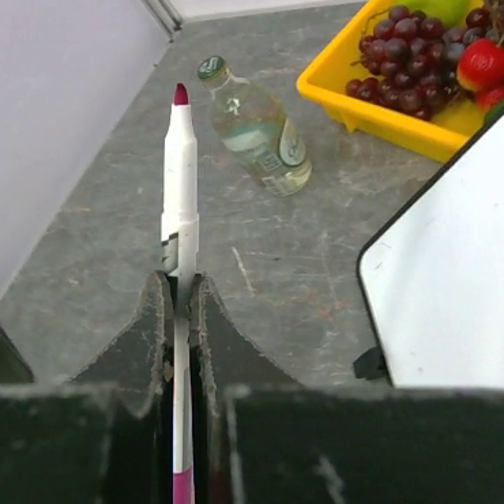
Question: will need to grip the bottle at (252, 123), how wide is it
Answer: I'd say 64 millimeters.

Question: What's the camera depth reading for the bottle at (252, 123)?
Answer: Approximately 492 millimeters.

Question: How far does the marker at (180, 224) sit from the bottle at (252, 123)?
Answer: Somewhere around 370 millimeters.

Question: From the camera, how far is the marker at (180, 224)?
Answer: It's 139 millimeters away.

